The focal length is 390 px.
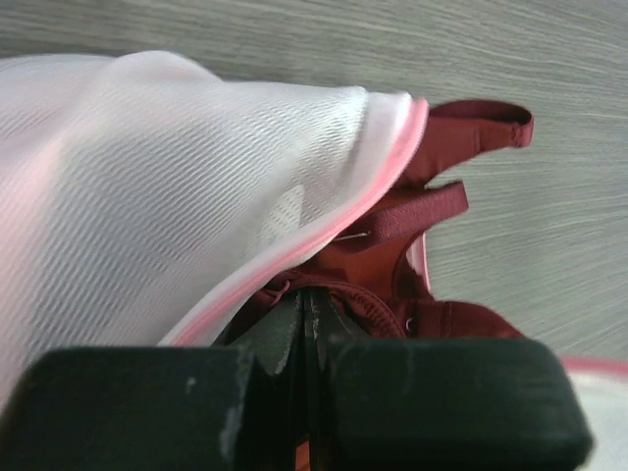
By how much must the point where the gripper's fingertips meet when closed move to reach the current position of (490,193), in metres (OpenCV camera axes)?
(0.122, -0.048, 0.110)

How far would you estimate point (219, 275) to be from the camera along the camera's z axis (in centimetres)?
13.2

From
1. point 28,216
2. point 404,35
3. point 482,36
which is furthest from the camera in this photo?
point 482,36

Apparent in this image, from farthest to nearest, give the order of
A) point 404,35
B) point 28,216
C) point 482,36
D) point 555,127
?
1. point 555,127
2. point 482,36
3. point 404,35
4. point 28,216

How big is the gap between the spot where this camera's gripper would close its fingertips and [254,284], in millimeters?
42

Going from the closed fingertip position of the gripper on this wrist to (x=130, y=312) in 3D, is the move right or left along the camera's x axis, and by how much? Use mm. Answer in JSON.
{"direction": "left", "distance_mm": 59}

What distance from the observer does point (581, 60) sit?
0.281 meters

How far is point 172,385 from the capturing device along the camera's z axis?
0.032 meters

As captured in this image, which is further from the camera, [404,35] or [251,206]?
[404,35]

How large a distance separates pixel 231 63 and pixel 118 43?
0.040 m

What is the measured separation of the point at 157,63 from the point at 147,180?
0.044m

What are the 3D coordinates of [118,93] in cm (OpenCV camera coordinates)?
(-6.6, -4.8, 12.9)

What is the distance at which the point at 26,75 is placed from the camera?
0.119 meters

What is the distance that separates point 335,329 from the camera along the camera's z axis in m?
0.091

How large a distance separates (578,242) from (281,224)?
1.088ft

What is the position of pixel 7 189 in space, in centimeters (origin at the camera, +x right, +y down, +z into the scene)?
(-9.2, -1.4, 11.4)

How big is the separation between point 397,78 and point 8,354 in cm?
19.9

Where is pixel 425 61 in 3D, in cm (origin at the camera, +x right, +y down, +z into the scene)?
(5.9, -9.4, 20.4)

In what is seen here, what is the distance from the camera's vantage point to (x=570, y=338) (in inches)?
15.14

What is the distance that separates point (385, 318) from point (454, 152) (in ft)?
0.205

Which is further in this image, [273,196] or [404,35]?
[404,35]

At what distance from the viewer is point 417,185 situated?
138mm

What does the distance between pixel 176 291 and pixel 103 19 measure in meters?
0.095

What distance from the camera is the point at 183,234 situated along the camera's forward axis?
0.422 feet

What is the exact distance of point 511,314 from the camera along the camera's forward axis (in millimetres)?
312

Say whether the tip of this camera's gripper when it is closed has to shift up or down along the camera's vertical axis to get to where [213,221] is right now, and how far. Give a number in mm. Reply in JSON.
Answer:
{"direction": "up", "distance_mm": 24}

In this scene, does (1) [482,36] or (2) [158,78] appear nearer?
(2) [158,78]
